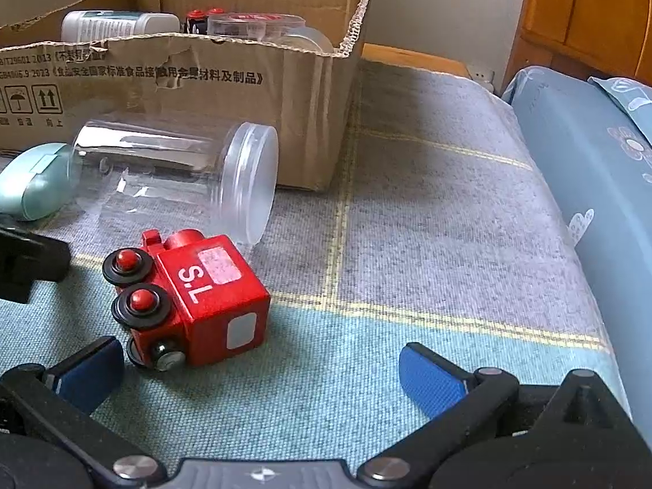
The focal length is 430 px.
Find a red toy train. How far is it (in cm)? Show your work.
Pixel: (192, 303)
Edge pixels: (112, 312), (257, 278)
Span in the image = √((257 − 112)² + (312 − 278)²) = 149 px
True span ≈ 4.9 cm
Depth = focal length × true span / span in the image = 430 × 4.9 / 149 = 14.1 cm
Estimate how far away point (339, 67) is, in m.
0.170
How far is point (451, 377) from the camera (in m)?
0.099
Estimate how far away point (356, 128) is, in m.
0.280
